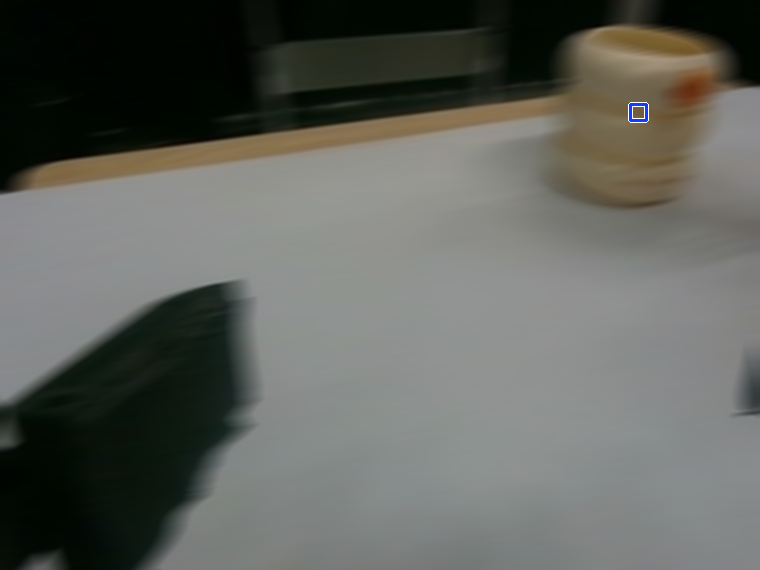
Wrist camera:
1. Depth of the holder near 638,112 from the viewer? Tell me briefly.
It's about 324 millimeters away.
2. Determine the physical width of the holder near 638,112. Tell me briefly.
About 99 millimeters, judging by the image.
